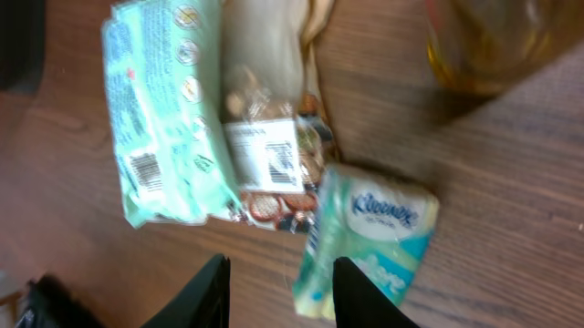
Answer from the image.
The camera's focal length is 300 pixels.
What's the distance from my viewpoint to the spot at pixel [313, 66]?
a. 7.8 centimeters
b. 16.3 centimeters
b
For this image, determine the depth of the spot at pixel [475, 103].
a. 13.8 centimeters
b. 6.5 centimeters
a
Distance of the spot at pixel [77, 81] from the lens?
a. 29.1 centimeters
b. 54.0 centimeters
a
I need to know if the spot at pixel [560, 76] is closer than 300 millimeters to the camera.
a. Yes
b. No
a
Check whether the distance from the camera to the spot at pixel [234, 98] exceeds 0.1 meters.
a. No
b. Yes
b
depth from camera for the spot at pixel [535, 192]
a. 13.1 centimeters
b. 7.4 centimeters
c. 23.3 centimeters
a
